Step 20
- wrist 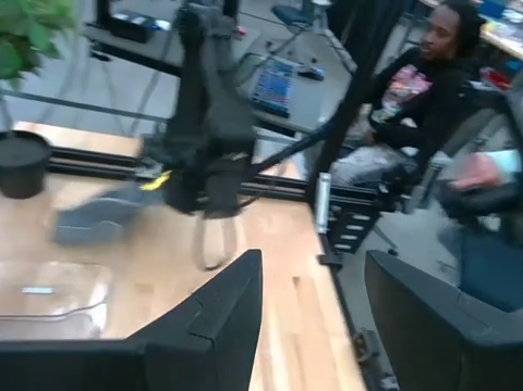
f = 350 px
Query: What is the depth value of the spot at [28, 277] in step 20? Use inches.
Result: roughly 24.1 inches
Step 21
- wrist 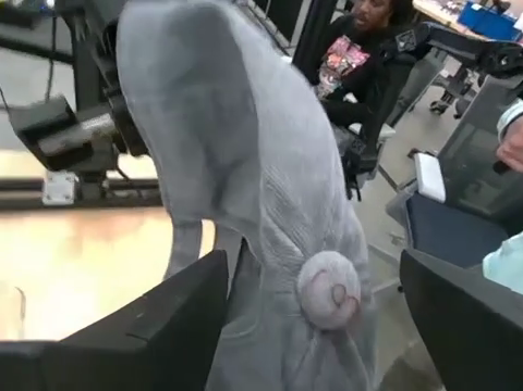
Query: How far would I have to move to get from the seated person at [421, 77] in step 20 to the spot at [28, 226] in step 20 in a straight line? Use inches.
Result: roughly 57.5 inches
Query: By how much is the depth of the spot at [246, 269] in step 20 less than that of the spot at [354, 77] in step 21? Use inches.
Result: 53.5 inches
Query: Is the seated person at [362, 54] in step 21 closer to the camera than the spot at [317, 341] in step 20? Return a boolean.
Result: false
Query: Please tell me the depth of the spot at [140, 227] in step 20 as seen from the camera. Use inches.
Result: roughly 29.8 inches
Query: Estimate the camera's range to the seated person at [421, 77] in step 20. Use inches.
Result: roughly 57.0 inches
